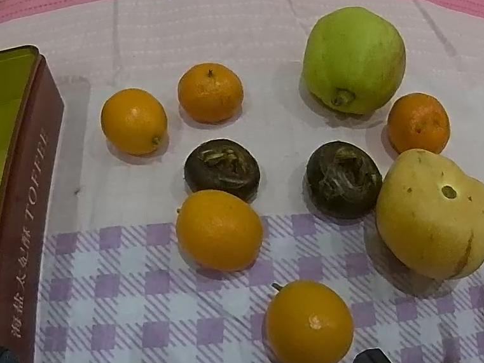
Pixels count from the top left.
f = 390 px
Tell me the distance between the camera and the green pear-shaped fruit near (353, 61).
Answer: ~18.8 cm
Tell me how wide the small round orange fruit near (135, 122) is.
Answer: ~3.7 cm
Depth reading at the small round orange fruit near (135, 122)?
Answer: ~20.2 cm
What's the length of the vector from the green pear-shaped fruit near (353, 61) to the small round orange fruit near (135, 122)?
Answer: ~12.7 cm
